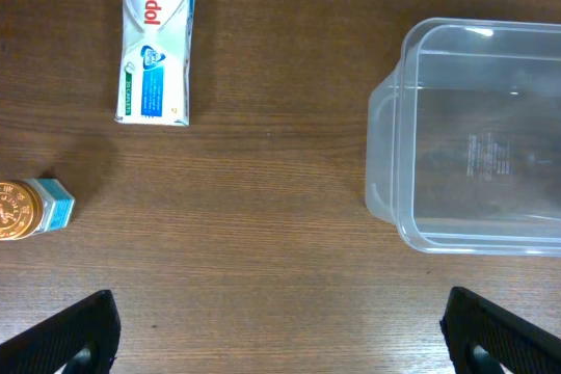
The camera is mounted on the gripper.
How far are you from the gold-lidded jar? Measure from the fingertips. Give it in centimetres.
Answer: 21.4
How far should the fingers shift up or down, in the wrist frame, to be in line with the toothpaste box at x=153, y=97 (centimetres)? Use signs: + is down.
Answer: -2.5
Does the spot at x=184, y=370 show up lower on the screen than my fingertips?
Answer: yes
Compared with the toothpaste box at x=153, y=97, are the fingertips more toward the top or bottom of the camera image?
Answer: bottom
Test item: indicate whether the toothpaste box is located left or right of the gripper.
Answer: left
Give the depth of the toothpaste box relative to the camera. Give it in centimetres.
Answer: 24.1
